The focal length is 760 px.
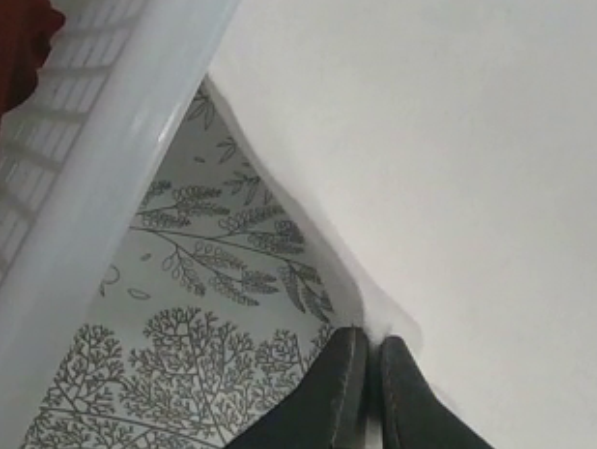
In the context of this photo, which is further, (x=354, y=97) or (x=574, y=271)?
(x=574, y=271)

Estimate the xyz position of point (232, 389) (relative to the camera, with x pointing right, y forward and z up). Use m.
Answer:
(-0.021, 0.251, -0.054)

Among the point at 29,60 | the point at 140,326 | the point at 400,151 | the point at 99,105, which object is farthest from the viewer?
the point at 400,151

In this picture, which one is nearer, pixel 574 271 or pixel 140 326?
pixel 140 326

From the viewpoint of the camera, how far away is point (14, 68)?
0.608 feet

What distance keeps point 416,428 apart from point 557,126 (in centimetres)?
21.3

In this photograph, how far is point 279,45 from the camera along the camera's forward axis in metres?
0.250

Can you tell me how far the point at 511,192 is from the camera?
0.275 metres

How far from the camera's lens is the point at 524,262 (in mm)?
277

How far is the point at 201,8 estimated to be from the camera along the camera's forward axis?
14.0 cm

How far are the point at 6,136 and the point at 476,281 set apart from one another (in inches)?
6.43

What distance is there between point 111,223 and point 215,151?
11.1cm

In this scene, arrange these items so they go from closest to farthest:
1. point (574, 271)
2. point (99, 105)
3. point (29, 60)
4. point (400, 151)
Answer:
1. point (99, 105)
2. point (29, 60)
3. point (400, 151)
4. point (574, 271)

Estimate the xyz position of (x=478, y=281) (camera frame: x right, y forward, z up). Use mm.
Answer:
(66, 272, -21)

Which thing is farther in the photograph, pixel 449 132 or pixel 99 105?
pixel 449 132

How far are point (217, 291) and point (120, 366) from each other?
0.124ft

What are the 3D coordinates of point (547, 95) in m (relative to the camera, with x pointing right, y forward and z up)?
(0.093, 0.277, 0.048)

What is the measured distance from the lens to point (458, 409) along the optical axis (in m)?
0.272

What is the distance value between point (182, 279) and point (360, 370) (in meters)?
0.134

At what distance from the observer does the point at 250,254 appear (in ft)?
0.821

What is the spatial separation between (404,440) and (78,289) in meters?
0.072

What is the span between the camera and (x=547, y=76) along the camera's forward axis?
10.89 inches

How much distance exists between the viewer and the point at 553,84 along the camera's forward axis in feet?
0.910
